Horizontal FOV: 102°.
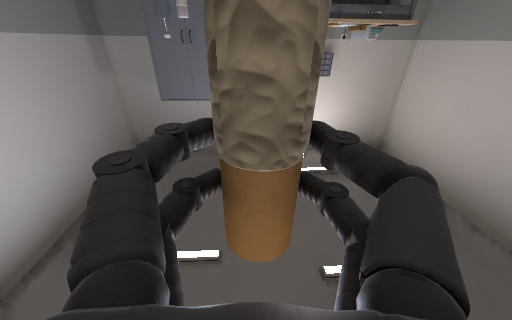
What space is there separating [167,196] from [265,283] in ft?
6.141

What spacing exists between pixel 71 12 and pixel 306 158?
3496 millimetres

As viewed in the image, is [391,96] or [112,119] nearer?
[112,119]

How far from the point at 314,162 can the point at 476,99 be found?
1959 millimetres

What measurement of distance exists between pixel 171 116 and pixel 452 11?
394.1 cm

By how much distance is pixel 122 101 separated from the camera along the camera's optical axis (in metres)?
3.170

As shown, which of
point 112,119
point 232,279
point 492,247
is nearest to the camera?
point 232,279

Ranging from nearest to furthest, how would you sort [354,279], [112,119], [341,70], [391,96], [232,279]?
[354,279] → [232,279] → [112,119] → [341,70] → [391,96]

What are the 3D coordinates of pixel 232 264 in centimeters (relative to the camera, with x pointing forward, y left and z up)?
(184.0, 20.8, -92.6)

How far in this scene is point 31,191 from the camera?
70.78 inches

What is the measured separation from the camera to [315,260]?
1.884m

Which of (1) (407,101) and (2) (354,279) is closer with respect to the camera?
(2) (354,279)

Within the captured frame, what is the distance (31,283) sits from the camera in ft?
5.498

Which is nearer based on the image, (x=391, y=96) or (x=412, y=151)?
(x=412, y=151)

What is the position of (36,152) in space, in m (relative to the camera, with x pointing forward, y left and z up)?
(1.847, 1.953, 0.067)

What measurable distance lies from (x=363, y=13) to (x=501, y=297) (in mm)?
2864

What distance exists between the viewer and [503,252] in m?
1.981

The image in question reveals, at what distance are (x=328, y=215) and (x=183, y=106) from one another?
3468mm

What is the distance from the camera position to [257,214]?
12.0 centimetres

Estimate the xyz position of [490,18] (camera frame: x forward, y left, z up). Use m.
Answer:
(2.095, -2.367, 1.428)

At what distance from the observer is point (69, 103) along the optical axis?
2.206 m

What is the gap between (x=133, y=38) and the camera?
277.3 centimetres

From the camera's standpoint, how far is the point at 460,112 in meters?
2.400
